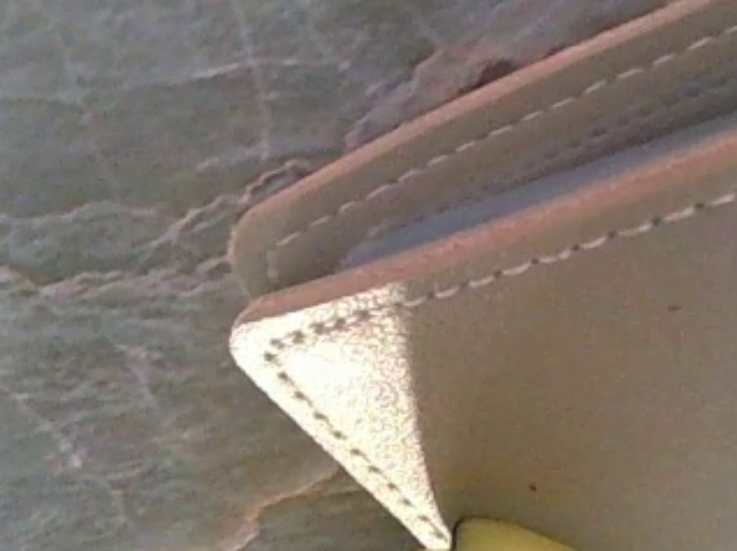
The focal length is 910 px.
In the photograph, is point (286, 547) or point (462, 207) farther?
point (286, 547)

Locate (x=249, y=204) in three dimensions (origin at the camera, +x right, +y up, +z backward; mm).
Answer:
(-11, 6, -84)

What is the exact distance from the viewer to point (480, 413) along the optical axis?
0.081 metres

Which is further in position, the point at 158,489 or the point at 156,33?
the point at 158,489

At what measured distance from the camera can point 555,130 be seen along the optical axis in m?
0.077

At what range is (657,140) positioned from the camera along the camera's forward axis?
0.250 feet

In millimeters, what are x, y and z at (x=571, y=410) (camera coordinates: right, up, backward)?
(18, -12, -79)

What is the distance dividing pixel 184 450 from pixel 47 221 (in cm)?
2.8

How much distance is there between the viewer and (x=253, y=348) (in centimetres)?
8.2

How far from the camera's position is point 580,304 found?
0.245 feet

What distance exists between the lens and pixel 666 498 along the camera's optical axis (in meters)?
0.083

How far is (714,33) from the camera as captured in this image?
7.4cm

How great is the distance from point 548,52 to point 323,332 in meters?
0.032

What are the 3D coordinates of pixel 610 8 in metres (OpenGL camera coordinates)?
(0.022, 0.024, -0.079)

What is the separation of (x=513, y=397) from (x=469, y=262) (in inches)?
0.54

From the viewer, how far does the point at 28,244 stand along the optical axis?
83mm

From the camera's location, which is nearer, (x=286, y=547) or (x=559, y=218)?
(x=559, y=218)

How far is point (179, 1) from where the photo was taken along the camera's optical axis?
0.075 m
